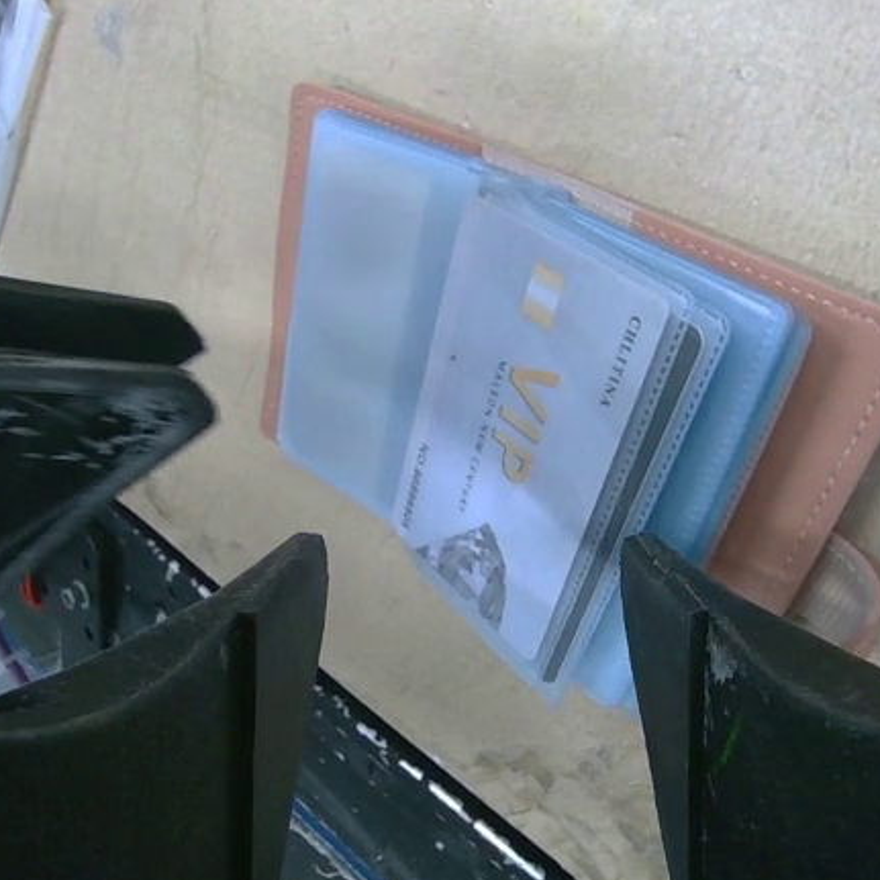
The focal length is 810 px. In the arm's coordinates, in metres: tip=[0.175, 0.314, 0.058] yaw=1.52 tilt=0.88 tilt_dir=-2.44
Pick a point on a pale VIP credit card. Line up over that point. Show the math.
Pale VIP credit card: pixel (544, 346)
Going straight down, the gripper lands at: (546, 514)
Offset right in the image ≈ -0.001 m
Offset up in the image ≈ 0.034 m
Image right, in the arm's axes = (cos(yaw), sin(yaw)) = (cos(1.52), sin(1.52)) = (0.051, 0.999)
Image up, in the arm's axes = (-sin(yaw), cos(yaw)) = (-0.999, 0.051)
Move = offset right × image right + offset up × image up = -0.001 × (0.051, 0.999) + 0.034 × (-0.999, 0.051) = (-0.034, 0.001) m
Target = tip + move = (0.175, 0.314) + (-0.034, 0.001) = (0.141, 0.315) m
Length of the move = √((-0.034)² + 0.001²) = 0.034 m
Already lined up (within 0.02 m)? 0.034 ≥ 0.02, so no
